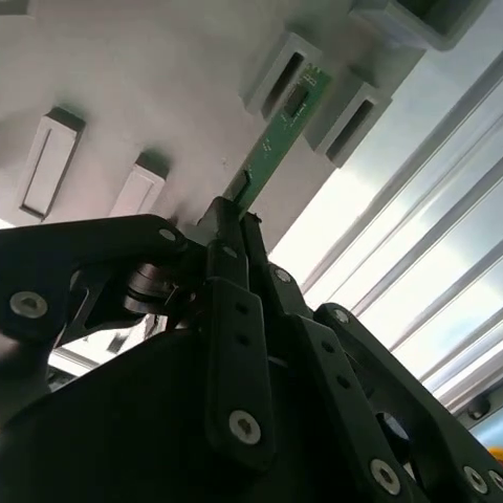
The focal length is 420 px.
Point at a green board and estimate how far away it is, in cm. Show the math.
Pixel: (289, 121)
Endpoints: (236, 202), (322, 71)
Apparent span = sqrt((322 - 236)**2 + (202 - 71)**2) = 157 px
True span ~ 5.8 cm
Distance from the camera = focal length * true span / apparent span = 420 * 5.8 / 157 = 15.5 cm
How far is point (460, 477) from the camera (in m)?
0.080
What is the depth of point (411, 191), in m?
0.223
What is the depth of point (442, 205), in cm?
22.6
